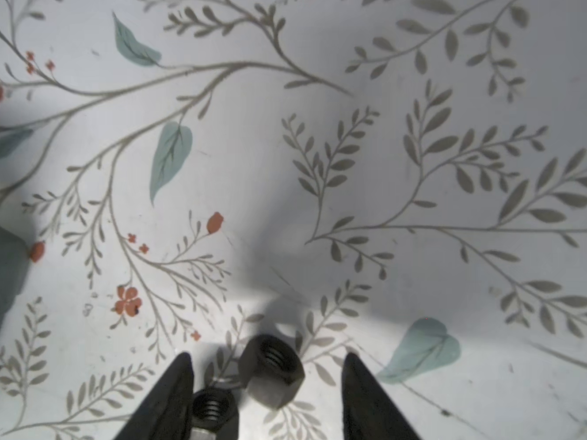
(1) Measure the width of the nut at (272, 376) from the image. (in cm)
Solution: roughly 2.2 centimetres
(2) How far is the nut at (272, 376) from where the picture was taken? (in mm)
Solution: Around 98 millimetres.
